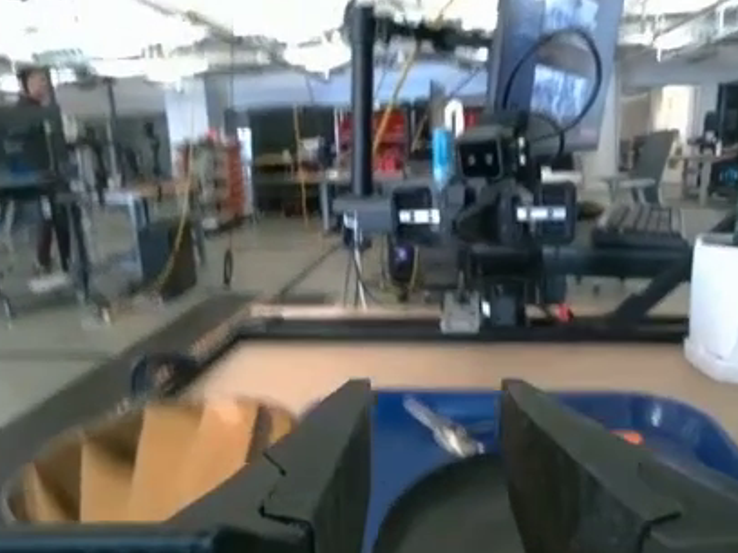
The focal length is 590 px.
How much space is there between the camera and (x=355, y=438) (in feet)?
0.26

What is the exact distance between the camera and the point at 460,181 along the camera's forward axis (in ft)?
1.92

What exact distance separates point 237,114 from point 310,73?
0.82 m

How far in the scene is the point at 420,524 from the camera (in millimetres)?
359

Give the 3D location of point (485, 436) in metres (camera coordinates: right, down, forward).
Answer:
(0.114, 0.156, 0.561)

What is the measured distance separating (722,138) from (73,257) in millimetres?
5606

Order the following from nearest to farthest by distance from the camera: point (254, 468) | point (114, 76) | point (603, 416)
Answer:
point (254, 468), point (603, 416), point (114, 76)

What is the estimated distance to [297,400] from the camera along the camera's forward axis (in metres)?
0.68

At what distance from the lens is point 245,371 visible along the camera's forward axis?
773 millimetres

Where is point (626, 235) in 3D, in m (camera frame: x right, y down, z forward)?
(0.500, -0.078, 1.125)

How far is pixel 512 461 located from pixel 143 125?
6.08m

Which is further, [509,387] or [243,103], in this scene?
[243,103]

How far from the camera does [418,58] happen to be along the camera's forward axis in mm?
1517

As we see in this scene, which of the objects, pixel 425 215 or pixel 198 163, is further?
pixel 198 163

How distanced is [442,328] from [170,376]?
385 millimetres

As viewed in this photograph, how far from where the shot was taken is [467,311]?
892 mm

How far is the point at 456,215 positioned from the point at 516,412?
51.6cm

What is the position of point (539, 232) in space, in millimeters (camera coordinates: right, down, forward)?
(169, -43, 576)

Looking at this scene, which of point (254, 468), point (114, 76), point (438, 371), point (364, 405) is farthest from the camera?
point (114, 76)

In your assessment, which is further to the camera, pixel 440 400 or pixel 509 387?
pixel 440 400

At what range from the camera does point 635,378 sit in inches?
27.10

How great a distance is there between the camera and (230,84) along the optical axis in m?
5.79

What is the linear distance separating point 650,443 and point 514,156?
30.5 centimetres
